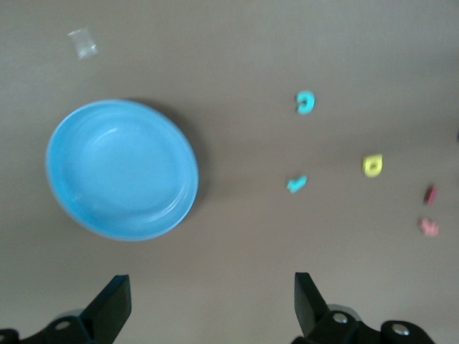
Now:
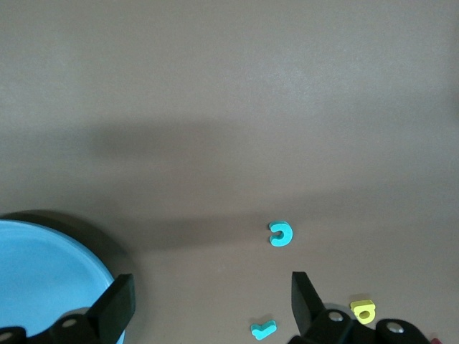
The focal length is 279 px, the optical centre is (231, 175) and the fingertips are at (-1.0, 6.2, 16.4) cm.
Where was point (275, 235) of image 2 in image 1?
[301, 104]
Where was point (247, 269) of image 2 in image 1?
[281, 135]
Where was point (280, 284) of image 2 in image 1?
[307, 145]
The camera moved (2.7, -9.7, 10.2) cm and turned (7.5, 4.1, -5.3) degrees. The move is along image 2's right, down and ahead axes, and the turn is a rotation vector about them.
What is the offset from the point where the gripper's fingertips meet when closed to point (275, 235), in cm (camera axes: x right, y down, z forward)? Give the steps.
In image 1: (301, 104)
Lens distortion: small
Without the rotation = (301, 104) rotated by (-7.5, -4.1, 5.3) degrees = (283, 148)
Parallax in y = 148 - 235 = -87 px
Pixels from centre = 148 - 175 = -27 px
Depth = (focal length · move down - pixels from centre · move ahead) / parallax = (279 · (-9.7) - (-27) · 10.2) / (-87) = (-2706.3 - (-275.4)) / (-87) = -2430.9 / (-87) = 27.9 cm
Right of the camera = (x - centre x) · depth / focal length = (275 - 231) · 27.9 / 279 = 4.4 cm
Down from the camera = (y - centre y) · depth / focal length = (235 - 175) · 27.9 / 279 = 6.0 cm
From the fingertips = (right, down, depth) - fingertips = (4.4, 6.0, 27.9) - (-1.0, 6.2, 16.4) = (5.4, -0.2, 11.5) cm
Between the fingers? no
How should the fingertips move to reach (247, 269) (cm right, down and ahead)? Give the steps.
In image 1: (281, 135)
Lens distortion: small
Without the rotation = (281, 135) rotated by (-7.5, -4.1, 5.3) degrees = (262, 176)
Parallax in y = 176 - 269 = -93 px
Pixels from centre = 176 - 175 = 1 px
Depth = (focal length · move down - pixels from centre · move ahead) / parallax = (279 · (-9.7) - 1 · 10.2) / (-93) = (-2706.3 - 10.2) / (-93) = -2716.5 / (-93) = 29.2 cm
Right of the camera ≈ 1.7 cm
Down from the camera ≈ 10.0 cm
From the fingertips = (right, down, depth) - fingertips = (1.7, 10.0, 29.2) - (-1.0, 6.2, 16.4) = (2.7, 3.8, 12.8) cm
Between the fingers? no
